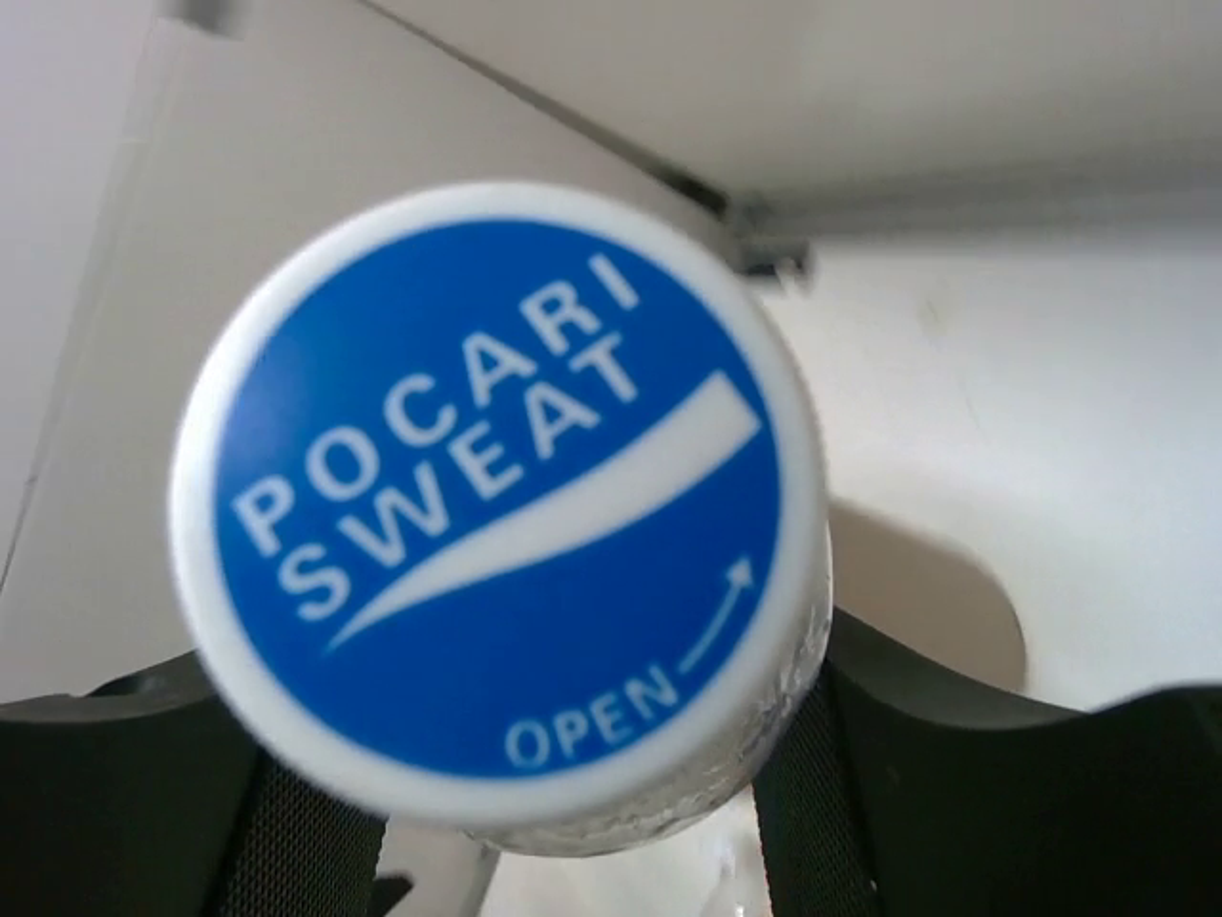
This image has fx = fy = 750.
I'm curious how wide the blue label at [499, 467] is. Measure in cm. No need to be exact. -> 4 cm.
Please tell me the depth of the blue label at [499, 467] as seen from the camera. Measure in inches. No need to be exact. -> 2 in.
